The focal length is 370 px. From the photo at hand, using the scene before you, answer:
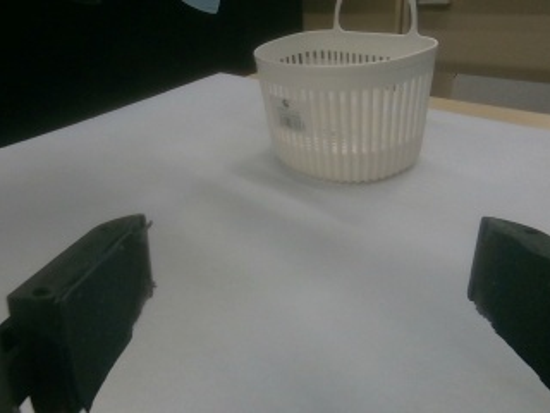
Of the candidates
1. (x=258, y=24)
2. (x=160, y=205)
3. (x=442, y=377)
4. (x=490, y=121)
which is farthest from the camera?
(x=258, y=24)

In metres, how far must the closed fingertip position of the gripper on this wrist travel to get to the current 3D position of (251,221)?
0.184

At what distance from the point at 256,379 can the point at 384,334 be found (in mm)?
71

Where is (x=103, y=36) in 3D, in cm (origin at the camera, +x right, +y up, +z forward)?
(-30.7, 30.4, 66.5)

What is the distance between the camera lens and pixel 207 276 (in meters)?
0.249

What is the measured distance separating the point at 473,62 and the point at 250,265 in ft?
4.970

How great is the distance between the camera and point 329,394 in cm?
17.6

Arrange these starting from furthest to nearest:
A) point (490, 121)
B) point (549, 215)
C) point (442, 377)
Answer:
point (490, 121), point (549, 215), point (442, 377)

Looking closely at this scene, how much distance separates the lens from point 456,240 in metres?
0.254

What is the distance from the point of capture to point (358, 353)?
19.2cm

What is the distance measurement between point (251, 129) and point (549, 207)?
0.989 ft

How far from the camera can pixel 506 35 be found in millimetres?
1296

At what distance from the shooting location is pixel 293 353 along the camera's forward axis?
195 mm

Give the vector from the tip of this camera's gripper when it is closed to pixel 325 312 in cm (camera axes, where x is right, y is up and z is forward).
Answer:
(2.1, -5.4, 10.2)

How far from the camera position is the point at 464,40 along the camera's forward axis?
139.7cm

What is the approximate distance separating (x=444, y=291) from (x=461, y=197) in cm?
10.6

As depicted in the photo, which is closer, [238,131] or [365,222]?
[365,222]

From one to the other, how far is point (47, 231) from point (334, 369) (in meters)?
0.259

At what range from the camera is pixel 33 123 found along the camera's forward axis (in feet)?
2.034

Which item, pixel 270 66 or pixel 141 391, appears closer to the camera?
pixel 141 391

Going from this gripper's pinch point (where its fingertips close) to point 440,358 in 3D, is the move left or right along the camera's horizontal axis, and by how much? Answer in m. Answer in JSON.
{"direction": "right", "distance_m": 0.074}

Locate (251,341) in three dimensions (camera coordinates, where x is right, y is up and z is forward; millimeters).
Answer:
(-13, -74, 204)

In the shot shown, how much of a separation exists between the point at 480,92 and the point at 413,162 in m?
1.369

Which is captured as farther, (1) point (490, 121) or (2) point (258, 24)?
(2) point (258, 24)

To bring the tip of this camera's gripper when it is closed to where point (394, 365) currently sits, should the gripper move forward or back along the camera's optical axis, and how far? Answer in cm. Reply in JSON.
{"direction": "forward", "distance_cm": 7.2}

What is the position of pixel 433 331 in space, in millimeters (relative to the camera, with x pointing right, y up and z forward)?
(85, -66, 198)

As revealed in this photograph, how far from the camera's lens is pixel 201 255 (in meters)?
0.267
